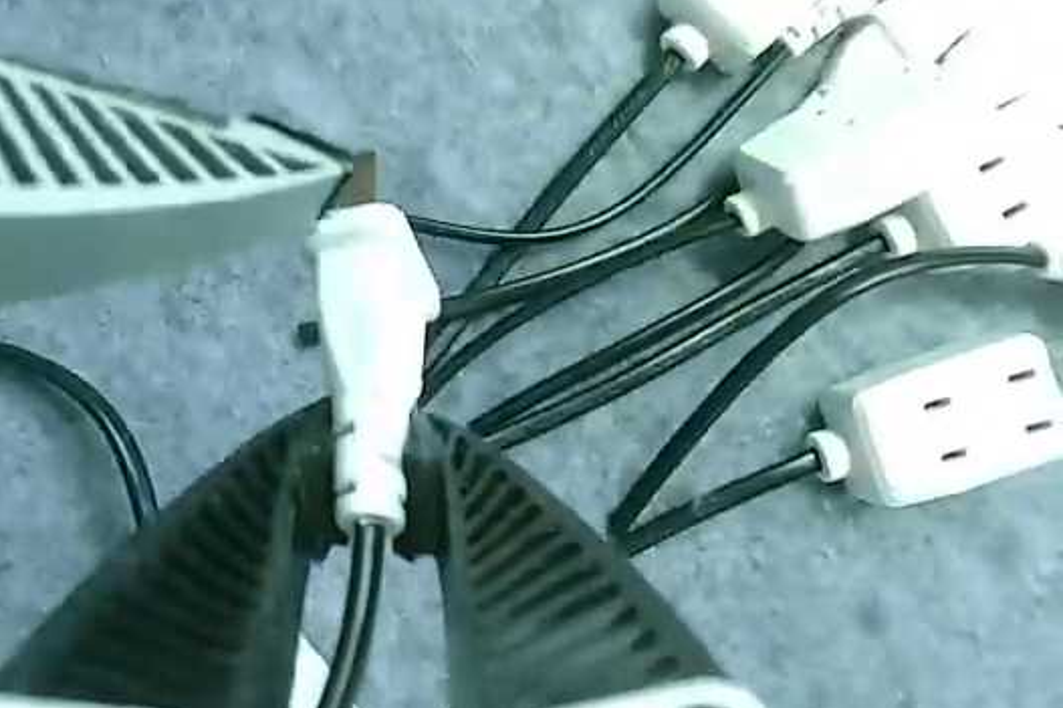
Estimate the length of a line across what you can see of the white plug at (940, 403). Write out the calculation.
True size ≈ 3.0 cm
Endpoints: (926, 356), (968, 489)
Apparent size = √((968 - 926)² + (489 - 356)²) = 139 px
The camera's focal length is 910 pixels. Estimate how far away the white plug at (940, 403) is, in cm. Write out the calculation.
Distance = focal length × true size / apparent size = 910 × 3.0 / 139 = 19.6 cm
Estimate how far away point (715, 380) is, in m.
0.218
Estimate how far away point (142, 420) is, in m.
0.205
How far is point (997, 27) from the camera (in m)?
0.232
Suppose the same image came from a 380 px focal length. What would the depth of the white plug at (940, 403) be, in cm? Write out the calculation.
Distance = focal length × true size / apparent size = 380 × 3.0 / 139 = 8.2 cm
